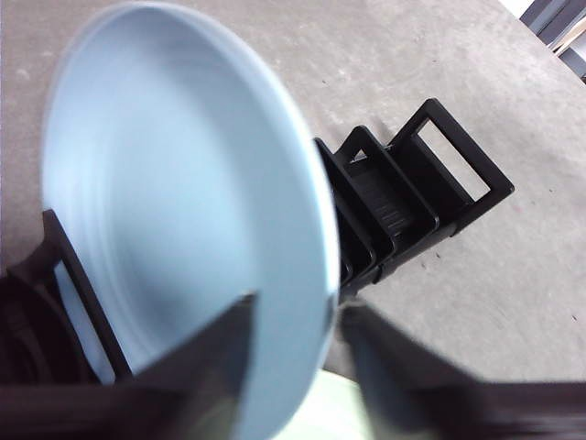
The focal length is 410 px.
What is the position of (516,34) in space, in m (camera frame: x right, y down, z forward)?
(0.409, -0.351, 0.788)

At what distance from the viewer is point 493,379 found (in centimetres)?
34.8

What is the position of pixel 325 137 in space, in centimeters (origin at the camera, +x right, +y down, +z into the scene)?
(2.6, -8.7, 43.5)

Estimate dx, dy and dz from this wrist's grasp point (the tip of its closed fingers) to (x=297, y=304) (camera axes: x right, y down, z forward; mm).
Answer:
(-2, 1, 28)

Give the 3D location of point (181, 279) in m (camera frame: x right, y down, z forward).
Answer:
(-0.064, 0.031, 0.224)

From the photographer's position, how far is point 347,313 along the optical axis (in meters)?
0.129

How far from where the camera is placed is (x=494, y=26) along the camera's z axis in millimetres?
766

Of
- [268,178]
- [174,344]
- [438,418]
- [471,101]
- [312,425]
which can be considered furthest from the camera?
[471,101]

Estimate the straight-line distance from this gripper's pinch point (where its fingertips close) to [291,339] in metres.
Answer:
0.035

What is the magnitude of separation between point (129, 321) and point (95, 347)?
1.02 inches

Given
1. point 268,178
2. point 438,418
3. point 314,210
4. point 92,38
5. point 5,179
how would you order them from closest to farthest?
point 438,418, point 314,210, point 268,178, point 92,38, point 5,179

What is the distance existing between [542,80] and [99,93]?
2.437 feet

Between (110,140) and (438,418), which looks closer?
(438,418)

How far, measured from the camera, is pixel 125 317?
24.2cm

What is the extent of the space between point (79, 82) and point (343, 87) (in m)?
0.335

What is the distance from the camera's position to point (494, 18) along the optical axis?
30.94 inches

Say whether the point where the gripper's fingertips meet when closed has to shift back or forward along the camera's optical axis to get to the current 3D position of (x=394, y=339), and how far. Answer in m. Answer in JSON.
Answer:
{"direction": "back", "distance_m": 0.027}

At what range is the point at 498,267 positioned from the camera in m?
0.423

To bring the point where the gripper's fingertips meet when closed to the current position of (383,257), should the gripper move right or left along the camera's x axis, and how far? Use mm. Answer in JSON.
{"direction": "right", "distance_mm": 58}

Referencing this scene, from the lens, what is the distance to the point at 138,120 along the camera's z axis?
0.219 metres

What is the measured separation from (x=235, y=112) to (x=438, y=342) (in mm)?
272

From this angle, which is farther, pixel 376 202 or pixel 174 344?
pixel 376 202

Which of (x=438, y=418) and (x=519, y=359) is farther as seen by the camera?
(x=519, y=359)

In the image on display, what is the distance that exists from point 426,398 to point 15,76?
0.409m

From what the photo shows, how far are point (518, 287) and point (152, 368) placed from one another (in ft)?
1.365

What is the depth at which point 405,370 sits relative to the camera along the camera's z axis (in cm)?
8.3

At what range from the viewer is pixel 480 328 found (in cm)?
37.2
